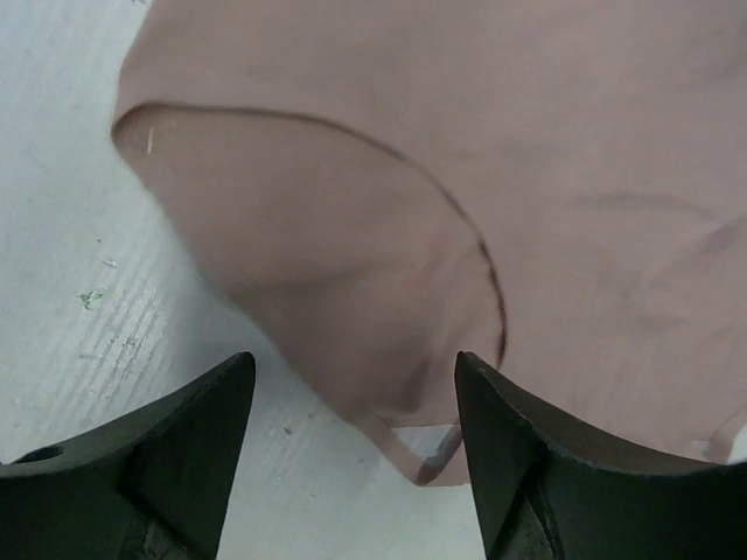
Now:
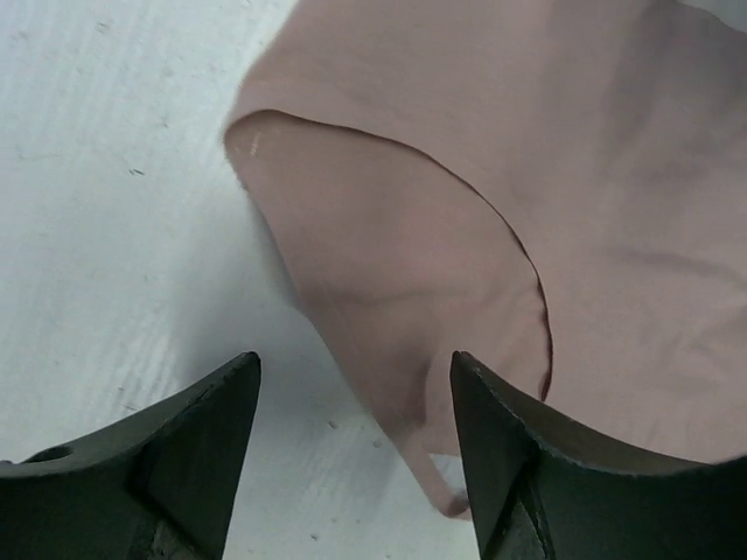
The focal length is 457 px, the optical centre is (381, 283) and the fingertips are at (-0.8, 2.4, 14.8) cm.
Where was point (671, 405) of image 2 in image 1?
[636, 347]
